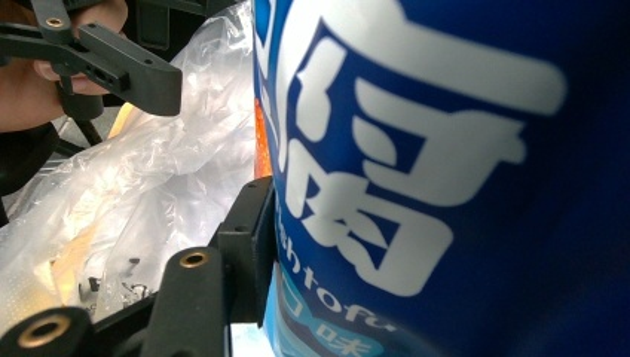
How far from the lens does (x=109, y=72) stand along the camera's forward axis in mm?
118

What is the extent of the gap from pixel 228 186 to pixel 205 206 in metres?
0.020

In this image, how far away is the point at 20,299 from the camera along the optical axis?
157 millimetres

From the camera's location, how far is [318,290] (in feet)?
0.234

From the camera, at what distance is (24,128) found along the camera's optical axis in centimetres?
22.0

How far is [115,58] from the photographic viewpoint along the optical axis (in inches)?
4.69

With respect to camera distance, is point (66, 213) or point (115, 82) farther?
point (66, 213)

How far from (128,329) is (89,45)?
10.9 cm

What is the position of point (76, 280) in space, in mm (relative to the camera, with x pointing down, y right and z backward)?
(52, -123, -166)

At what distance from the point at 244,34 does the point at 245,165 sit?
0.086 m

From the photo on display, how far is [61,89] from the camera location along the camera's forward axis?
0.207 metres

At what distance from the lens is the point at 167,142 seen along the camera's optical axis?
195 millimetres

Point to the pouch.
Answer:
[447,170]

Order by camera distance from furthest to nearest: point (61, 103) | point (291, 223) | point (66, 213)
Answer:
point (61, 103) → point (66, 213) → point (291, 223)

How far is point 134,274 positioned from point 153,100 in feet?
0.324

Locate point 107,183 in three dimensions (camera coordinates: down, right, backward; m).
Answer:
(0.002, -0.119, -0.185)

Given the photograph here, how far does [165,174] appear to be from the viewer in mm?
197
